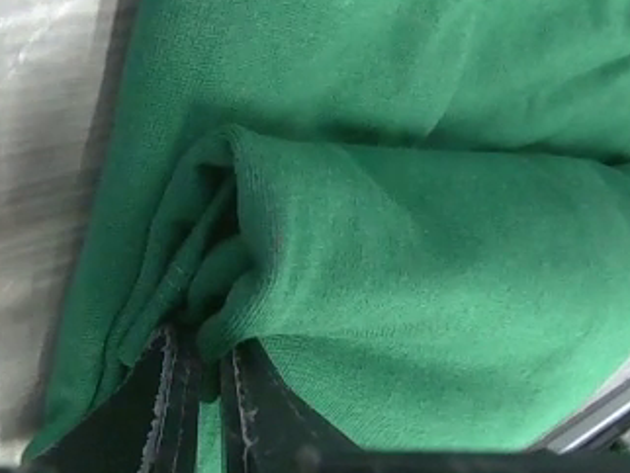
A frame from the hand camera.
So how far away from us is the spot at (621, 20) in this picture? Say it as you would aloud. twenty-two centimetres
From the camera, how far is the spot at (609, 55)? Say it as you would aloud. twenty-three centimetres
Need to know if the spot at (611, 219) is further from the camera than the spot at (225, 59). Yes or no? yes
What depth does the camera see the spot at (122, 210) at? Say it as you would aloud. fourteen centimetres
What's the camera depth reading for the spot at (425, 292)? Say it as you would aloud. sixteen centimetres
